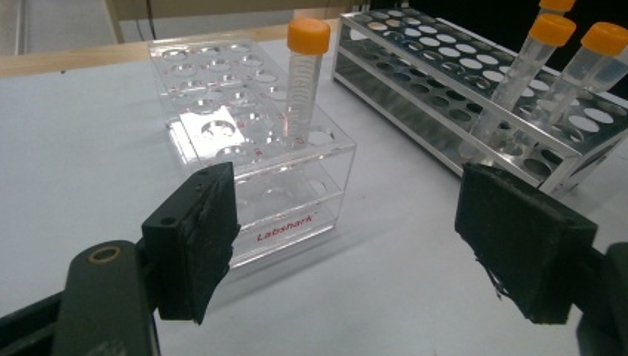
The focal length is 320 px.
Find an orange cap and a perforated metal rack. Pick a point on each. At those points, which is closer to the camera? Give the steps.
Orange cap: at (308, 30), depth: about 14.9 cm
Perforated metal rack: at (405, 45), depth: about 28.0 cm
Compare the depths: 14.9 < 28.0
Closer: orange cap
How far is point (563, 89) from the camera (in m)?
0.21
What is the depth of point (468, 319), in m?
0.18
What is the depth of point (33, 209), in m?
0.20
